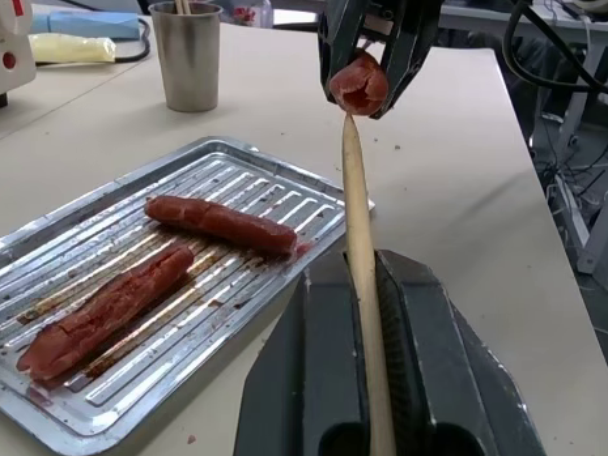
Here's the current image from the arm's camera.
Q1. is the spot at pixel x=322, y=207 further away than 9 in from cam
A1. yes

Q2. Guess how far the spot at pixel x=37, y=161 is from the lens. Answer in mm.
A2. 404 mm

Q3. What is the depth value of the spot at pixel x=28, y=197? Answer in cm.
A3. 35.1 cm

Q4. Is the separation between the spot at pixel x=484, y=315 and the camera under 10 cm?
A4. no

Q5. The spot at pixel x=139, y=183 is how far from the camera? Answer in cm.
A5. 35.4 cm

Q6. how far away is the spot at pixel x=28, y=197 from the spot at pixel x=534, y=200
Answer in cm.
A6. 36.2 cm

